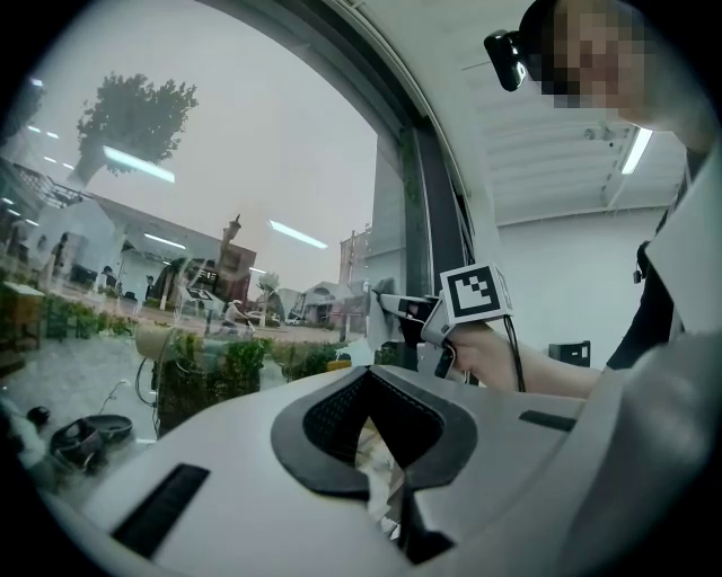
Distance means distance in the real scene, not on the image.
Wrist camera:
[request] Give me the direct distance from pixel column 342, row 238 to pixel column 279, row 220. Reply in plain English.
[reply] It's about 206 millimeters.
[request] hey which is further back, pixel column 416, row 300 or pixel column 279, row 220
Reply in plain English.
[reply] Farther: pixel column 279, row 220
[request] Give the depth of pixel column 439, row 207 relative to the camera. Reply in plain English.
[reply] Roughly 661 millimeters from the viewpoint.
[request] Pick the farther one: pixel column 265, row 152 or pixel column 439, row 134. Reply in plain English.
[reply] Pixel column 439, row 134 is farther.
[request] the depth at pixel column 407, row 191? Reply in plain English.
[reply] Maybe 770 millimeters.
